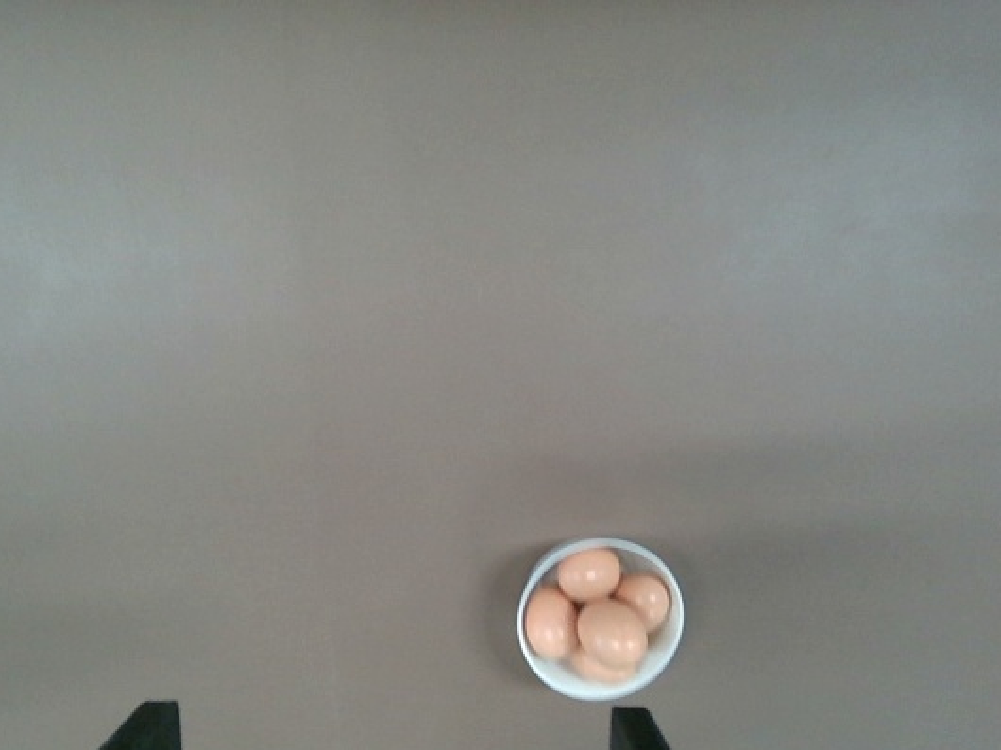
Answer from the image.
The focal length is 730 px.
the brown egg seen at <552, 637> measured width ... 34 mm
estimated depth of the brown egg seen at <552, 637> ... 511 mm
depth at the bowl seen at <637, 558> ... 533 mm
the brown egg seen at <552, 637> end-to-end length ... 48 mm
